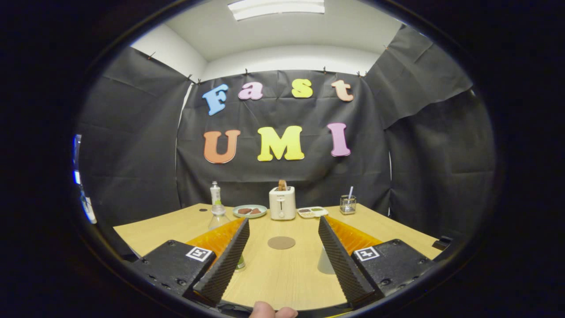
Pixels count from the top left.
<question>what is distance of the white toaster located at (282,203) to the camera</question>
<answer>approximately 25.0 in</answer>
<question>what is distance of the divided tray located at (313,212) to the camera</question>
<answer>approximately 27.0 in</answer>
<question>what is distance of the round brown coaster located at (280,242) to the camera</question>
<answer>approximately 16.0 in</answer>
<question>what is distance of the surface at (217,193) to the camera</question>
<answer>approximately 28.6 in</answer>
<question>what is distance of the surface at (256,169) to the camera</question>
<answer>approximately 39.6 in</answer>
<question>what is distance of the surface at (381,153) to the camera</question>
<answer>approximately 37.9 in</answer>
